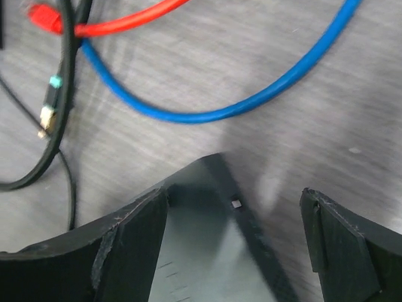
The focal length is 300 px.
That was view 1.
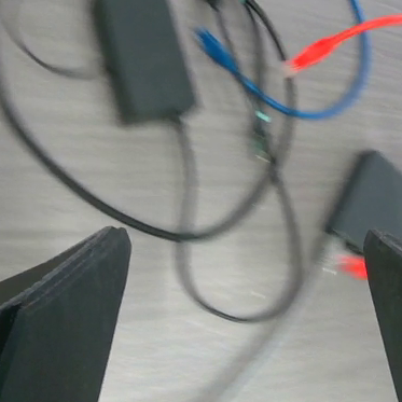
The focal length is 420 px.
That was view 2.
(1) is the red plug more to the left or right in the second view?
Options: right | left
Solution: right
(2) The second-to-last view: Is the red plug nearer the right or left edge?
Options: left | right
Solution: left
